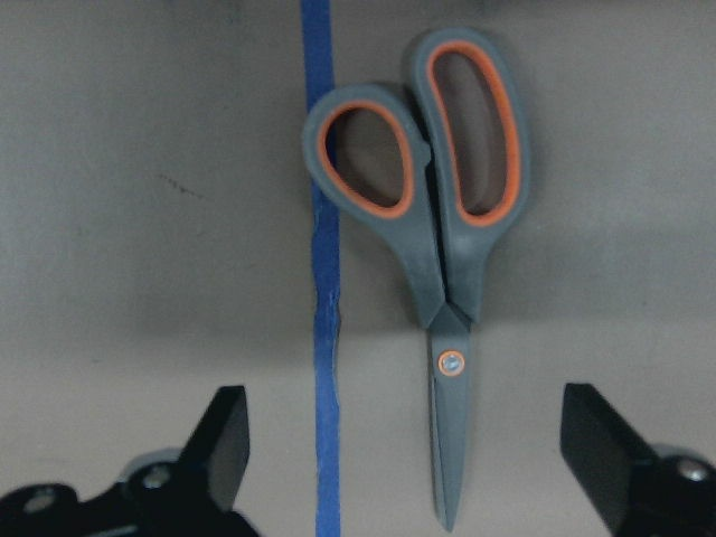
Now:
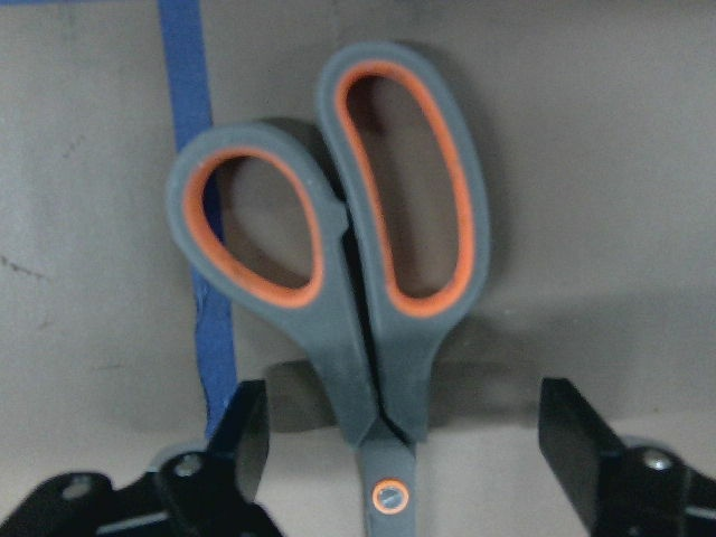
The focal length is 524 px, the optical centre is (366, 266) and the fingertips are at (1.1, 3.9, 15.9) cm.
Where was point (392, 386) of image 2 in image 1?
[456, 279]
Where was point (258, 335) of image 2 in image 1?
[358, 243]
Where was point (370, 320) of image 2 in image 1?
[443, 229]
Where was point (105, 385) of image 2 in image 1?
[242, 280]
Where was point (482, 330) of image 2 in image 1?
[521, 242]
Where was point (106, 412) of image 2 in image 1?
[242, 300]
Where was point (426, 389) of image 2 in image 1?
[481, 282]
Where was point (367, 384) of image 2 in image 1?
[439, 276]
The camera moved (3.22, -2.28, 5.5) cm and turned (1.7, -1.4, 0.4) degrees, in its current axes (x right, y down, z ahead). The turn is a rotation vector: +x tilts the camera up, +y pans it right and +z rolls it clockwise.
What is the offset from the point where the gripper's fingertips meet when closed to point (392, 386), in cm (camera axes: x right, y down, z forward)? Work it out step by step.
Same point in image 1: (456, 279)
Lens distortion: small
Without the rotation = (456, 279) rotated by (-1.7, 1.4, -0.4) degrees = (469, 294)
Shift in y = 294 - 386 = -92 px
Pixels from centre = 294 - 266 = 28 px
Depth = (focal length * move down - pixels from centre * move ahead) / shift = (524 * (-2.28) - 28 * 5.5) / (-92) = (-1194.72 - 154) / (-92) = -1348.72 / (-92) = 14.7 cm
Right of the camera = (x - centre x) * depth / focal length = (392 - 366) * 14.7 / 524 = 0.7 cm
Down from the camera = (y - centre y) * depth / focal length = (386 - 266) * 14.7 / 524 = 3.4 cm
Offset = (right, down, depth) - fingertips = (0.7, 3.4, 14.7) - (1.1, 3.9, 15.9) = (-0.4, -0.5, -1.2) cm
Is that point where the fingertips would close? yes
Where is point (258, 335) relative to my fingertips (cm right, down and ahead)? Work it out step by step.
Same point in image 1: (358, 243)
Lens distortion: small
Without the rotation = (358, 243) rotated by (-1.7, 1.4, -0.4) degrees = (371, 259)
Shift in x = 371 - 258 = 113 px
Pixels from centre = 371 - 366 = 5 px
Depth = (focal length * move right - pixels from centre * move ahead) / shift = (524 * 3.22 - 5 * 5.5) / 113 = (1687.28 - 27.5) / 113 = 1659.78 / 113 = 14.7 cm
Right of the camera = (x - centre x) * depth / focal length = (258 - 366) * 14.7 / 524 = -3.0 cm
Down from the camera = (y - centre y) * depth / focal length = (335 - 266) * 14.7 / 524 = 1.9 cm
Offset = (right, down, depth) - fingertips = (-3.0, 1.9, 14.7) - (1.1, 3.9, 15.9) = (-4.1, -2.0, -1.2) cm
Is that point where the fingertips would close? no
